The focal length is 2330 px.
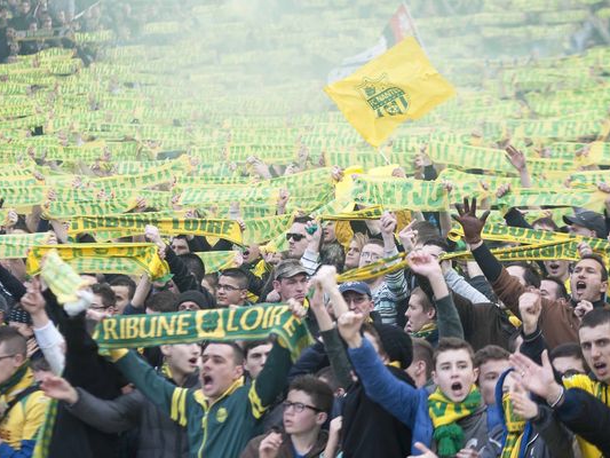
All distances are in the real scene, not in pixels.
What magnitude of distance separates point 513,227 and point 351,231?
71.3 inches

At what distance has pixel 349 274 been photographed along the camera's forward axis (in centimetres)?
1227

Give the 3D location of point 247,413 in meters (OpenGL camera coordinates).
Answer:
(-0.24, -0.77, -9.69)

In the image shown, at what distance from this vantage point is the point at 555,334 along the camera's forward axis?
11.6 m

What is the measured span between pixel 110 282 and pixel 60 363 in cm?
510

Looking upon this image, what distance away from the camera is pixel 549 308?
11.8 metres

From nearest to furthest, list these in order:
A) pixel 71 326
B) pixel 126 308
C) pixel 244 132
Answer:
1. pixel 71 326
2. pixel 126 308
3. pixel 244 132

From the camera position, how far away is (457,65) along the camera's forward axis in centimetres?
4216

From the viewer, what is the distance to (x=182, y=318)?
32.1ft

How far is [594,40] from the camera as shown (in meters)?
45.3

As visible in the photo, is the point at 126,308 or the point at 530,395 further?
the point at 126,308

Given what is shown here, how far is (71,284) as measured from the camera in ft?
31.6

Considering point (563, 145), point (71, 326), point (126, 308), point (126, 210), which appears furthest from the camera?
point (563, 145)

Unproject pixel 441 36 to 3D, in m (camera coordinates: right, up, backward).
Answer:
(2.77, 3.92, -47.40)

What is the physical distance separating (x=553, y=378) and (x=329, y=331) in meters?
1.66

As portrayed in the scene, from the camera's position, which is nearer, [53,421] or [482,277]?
[53,421]

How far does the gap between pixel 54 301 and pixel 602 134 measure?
14824 millimetres

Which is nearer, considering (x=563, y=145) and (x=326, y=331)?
(x=326, y=331)

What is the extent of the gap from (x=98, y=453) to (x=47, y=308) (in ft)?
4.25

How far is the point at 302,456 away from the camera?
31.2 feet

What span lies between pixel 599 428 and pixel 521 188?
8.97m

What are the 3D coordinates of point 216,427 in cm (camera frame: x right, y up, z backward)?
(-37, -83, -971)

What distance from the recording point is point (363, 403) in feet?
30.0
